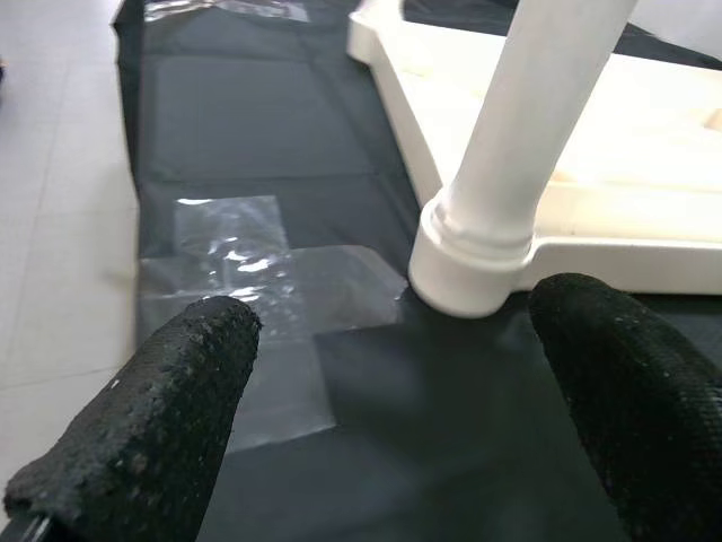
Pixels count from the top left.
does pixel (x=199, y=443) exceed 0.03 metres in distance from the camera yes
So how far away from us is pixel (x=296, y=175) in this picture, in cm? 27.7 centimetres
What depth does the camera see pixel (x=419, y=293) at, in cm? 22.0 centimetres
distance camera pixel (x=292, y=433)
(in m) 0.166 metres
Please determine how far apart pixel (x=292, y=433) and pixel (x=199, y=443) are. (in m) 0.102 metres
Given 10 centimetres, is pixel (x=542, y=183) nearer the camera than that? no
